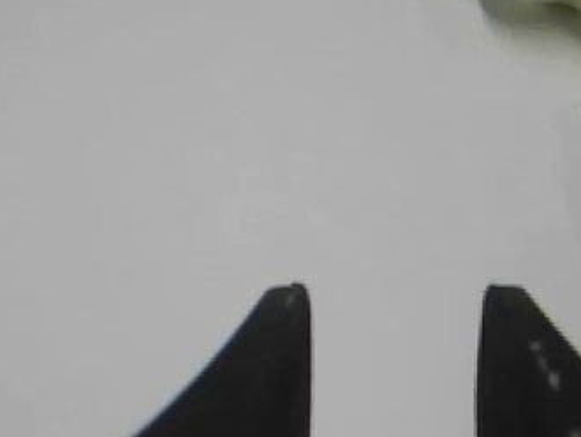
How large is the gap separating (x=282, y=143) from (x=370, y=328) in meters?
0.122

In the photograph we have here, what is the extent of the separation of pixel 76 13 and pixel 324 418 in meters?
0.308

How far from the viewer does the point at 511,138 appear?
0.462 m

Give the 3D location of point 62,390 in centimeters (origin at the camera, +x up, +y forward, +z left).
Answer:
(-7.1, 39.2, 9.6)

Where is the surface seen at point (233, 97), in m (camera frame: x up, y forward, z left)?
(0.069, 0.493, 0.033)

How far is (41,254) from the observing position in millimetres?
435

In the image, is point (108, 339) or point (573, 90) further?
point (573, 90)

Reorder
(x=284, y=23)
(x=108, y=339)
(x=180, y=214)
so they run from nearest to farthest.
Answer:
(x=108, y=339), (x=180, y=214), (x=284, y=23)

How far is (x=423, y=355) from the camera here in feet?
1.276

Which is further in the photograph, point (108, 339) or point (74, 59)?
point (74, 59)

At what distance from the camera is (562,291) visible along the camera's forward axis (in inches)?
15.88

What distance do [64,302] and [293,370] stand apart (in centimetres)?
33.4

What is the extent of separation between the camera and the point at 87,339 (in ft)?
1.331

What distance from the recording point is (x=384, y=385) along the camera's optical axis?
1.253ft

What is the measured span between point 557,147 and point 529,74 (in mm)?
57

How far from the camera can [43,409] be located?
1.270 ft

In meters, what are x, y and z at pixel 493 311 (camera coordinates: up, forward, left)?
(-0.012, 0.110, -0.026)

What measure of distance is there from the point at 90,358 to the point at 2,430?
4.3cm

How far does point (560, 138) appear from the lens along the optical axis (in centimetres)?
46.0

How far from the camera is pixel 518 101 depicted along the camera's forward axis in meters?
0.479

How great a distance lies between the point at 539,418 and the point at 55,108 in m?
0.446

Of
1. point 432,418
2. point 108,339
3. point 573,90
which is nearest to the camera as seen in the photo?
point 432,418

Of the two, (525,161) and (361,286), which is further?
(525,161)
